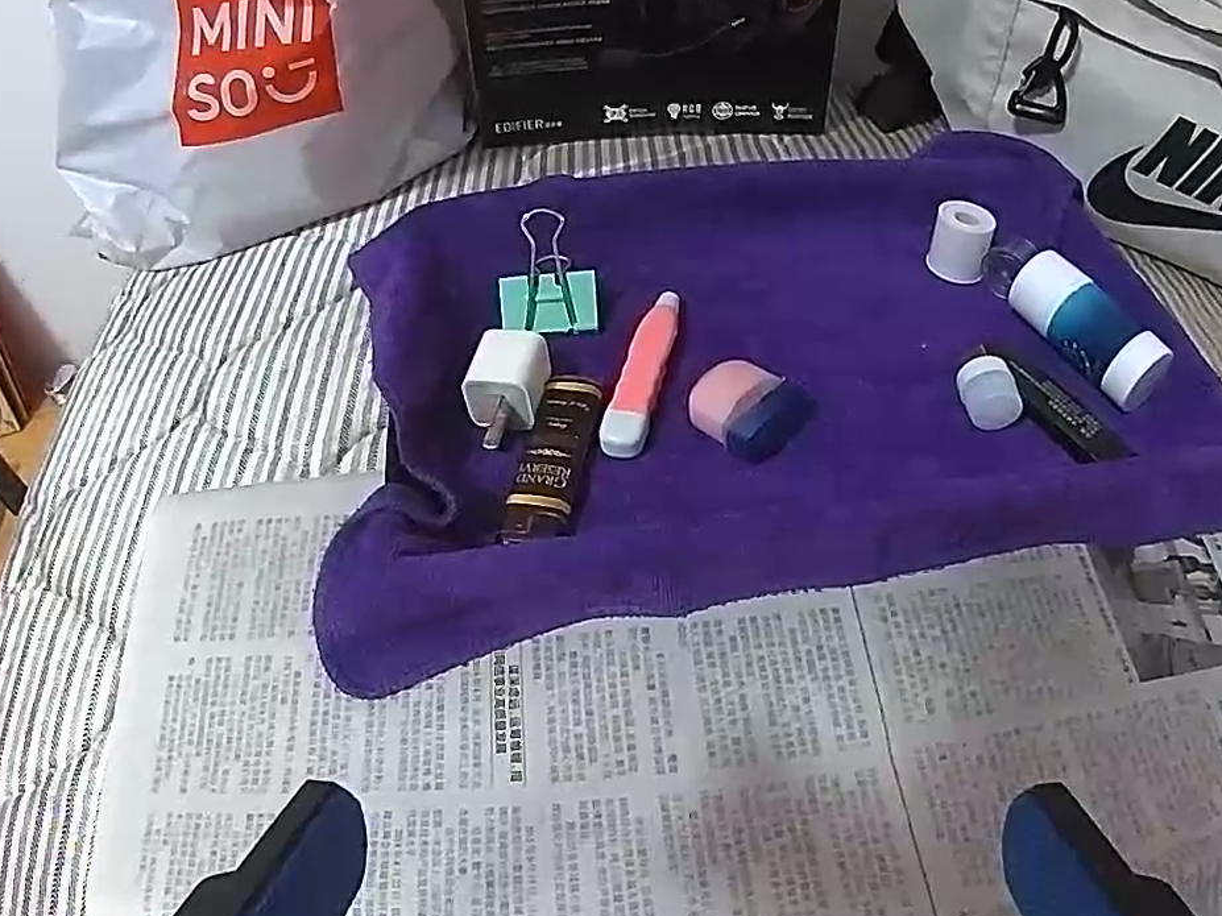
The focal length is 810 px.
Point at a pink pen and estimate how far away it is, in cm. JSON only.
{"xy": [641, 369], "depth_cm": 30.7}
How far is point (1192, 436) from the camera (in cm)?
29.1
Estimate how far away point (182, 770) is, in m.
0.23
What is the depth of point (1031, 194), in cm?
36.5
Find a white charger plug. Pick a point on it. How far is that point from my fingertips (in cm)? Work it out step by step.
Where the fingertips would meet: pixel (683, 775), depth ≈ 13.1 cm
White charger plug: pixel (505, 380), depth ≈ 28.5 cm
Forward = object depth - fingertip depth = 28.5 - 13.1 = 15.4 cm
Right of the fingertips ≈ -6.5 cm
Down from the fingertips ≈ -10.2 cm
Straight-line distance = sqrt(forward^2 + right^2 + down^2) = sqrt(15.4^2 + (-6.5)^2 + (-10.2)^2) = 19.6 cm
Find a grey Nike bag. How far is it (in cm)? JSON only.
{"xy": [1198, 96], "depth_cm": 30.8}
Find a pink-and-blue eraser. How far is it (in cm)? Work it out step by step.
Position in the image: (748, 410)
Edge pixels: (701, 375), (789, 438)
Apparent span = sqrt((789 - 701)^2 + (438 - 375)^2) = 108 px
Physical span ≈ 4.0 cm
Distance = focal length * physical span / apparent span = 810 * 4.0 / 108 = 30.0 cm
